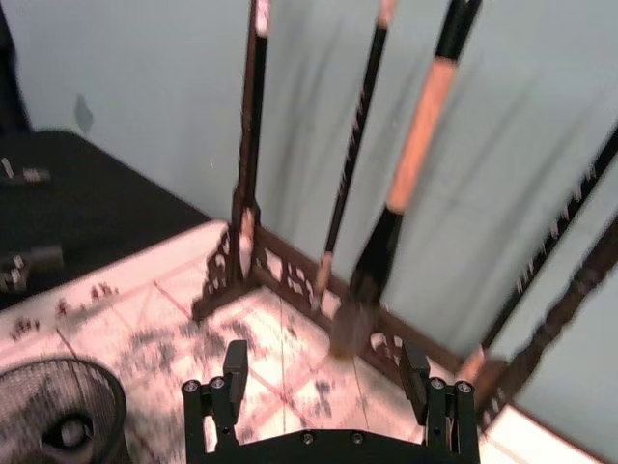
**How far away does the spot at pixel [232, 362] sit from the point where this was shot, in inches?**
5.8

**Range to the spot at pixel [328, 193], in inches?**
16.4

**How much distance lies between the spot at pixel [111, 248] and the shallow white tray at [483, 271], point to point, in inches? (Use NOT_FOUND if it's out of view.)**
NOT_FOUND

